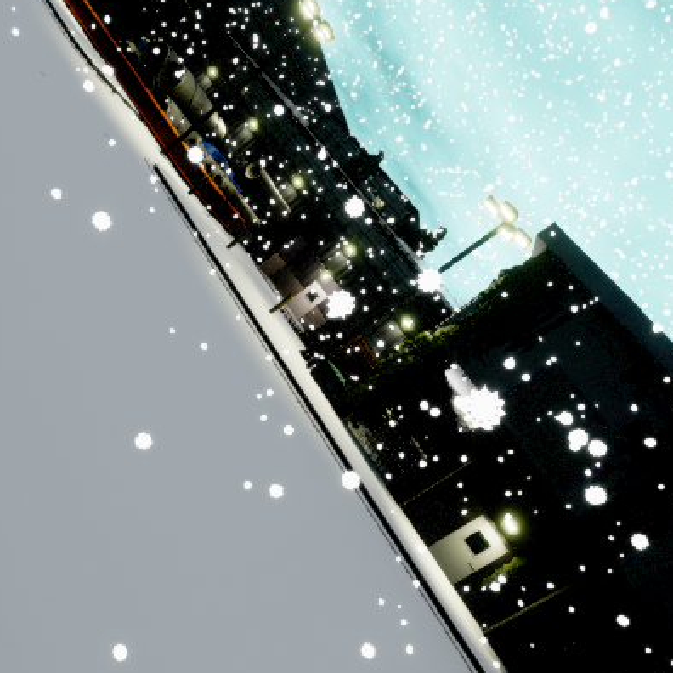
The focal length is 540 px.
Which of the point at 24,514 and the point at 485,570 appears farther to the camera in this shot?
the point at 485,570

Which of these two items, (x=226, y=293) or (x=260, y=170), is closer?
(x=226, y=293)

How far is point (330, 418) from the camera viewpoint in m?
19.8

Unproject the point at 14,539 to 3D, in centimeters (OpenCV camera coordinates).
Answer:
(-231, 145, 349)

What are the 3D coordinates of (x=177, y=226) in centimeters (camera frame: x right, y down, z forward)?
(-563, -378, 1872)

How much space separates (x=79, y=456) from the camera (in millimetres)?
4849

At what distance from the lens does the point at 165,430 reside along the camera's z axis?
277 inches

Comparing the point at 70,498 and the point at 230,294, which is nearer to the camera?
the point at 70,498

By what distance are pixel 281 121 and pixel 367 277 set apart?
1332cm

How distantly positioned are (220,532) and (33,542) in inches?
123

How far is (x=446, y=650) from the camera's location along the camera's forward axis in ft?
44.8

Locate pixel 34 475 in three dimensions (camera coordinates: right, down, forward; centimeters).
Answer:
(-252, 115, 413)

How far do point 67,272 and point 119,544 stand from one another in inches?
177

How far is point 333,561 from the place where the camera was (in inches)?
394

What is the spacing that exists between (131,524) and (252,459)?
4680 millimetres

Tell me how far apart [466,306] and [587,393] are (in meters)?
5.25

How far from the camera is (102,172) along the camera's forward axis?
45.2 feet

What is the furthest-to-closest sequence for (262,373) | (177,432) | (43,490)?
(262,373)
(177,432)
(43,490)

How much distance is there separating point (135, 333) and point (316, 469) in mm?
6939

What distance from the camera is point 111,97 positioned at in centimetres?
2560

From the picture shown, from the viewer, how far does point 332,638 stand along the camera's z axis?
757 centimetres

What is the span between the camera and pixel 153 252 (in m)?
13.1

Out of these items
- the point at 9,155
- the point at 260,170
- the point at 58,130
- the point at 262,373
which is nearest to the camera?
the point at 9,155
